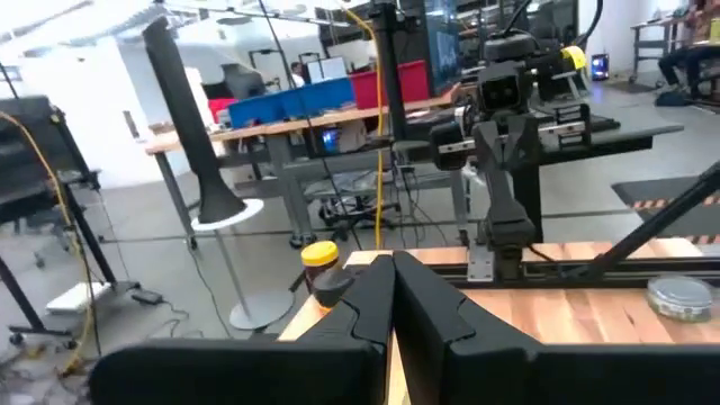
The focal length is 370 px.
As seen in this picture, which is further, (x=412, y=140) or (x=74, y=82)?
(x=74, y=82)

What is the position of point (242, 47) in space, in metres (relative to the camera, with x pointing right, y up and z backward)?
(-1.484, 1.954, -4.466)

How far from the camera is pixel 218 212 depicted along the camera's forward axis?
6.338ft

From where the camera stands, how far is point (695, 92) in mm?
4264

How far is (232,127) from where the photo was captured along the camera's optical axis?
9.646 ft

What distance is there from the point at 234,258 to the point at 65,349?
3.905 feet

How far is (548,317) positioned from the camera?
2.122 feet

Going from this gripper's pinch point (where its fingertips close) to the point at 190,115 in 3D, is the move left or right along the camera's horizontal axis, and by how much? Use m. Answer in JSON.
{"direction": "left", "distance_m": 0.839}

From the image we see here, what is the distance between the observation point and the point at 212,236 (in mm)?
3579

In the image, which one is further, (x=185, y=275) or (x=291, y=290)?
(x=185, y=275)

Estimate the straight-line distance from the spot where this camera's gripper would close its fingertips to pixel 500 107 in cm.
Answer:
40.9

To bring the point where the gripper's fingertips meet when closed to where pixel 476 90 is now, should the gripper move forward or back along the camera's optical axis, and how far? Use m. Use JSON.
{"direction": "forward", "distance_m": 0.356}

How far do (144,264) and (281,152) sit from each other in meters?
1.63

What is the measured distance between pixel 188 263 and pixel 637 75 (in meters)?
5.91

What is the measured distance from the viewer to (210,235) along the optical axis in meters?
3.62

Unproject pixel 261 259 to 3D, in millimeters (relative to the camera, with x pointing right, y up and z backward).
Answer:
(-801, -417, -2880)

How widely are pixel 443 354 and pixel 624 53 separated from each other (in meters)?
6.38

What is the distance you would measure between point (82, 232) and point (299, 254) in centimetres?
154.6

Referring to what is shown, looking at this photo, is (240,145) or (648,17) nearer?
(240,145)

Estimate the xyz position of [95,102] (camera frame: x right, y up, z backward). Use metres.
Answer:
(-3.315, 1.282, -4.463)

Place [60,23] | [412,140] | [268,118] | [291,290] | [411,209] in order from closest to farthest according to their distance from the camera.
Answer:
[412,140], [291,290], [268,118], [411,209], [60,23]

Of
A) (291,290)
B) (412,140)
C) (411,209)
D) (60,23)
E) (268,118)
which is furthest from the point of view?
(60,23)

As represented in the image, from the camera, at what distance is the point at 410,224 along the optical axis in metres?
2.88

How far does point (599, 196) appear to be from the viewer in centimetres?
264.8

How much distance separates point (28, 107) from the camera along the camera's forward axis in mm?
2087

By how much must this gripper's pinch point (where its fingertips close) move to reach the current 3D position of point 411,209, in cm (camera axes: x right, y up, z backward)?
(38.5, -0.8, -288.9)

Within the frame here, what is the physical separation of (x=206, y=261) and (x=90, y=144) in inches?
114.31
